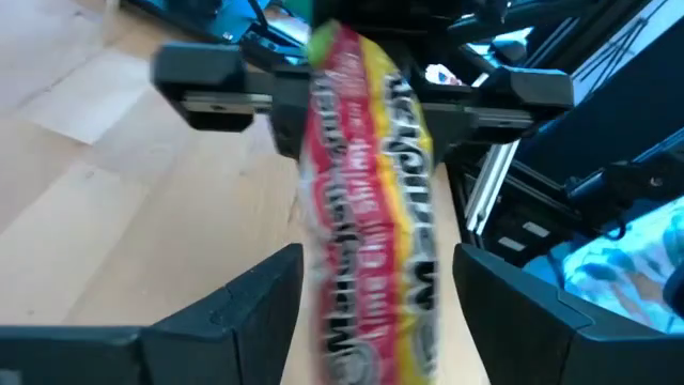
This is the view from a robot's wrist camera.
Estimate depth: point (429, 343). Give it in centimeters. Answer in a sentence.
The camera sees point (429, 343) at a depth of 10.4 centimeters.
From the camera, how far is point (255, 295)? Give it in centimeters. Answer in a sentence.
Point (255, 295) appears at a camera distance of 7.0 centimeters.
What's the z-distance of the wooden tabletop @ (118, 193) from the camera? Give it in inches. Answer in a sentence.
Measured from the camera, the wooden tabletop @ (118, 193) is 8.7 inches away.
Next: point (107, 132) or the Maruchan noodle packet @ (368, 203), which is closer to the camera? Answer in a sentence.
Weighing point (107, 132) against the Maruchan noodle packet @ (368, 203) for camera distance, the nearer is the Maruchan noodle packet @ (368, 203).
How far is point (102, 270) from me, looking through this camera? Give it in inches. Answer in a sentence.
Point (102, 270) lies at roughly 7.5 inches from the camera.
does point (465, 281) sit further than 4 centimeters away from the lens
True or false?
True
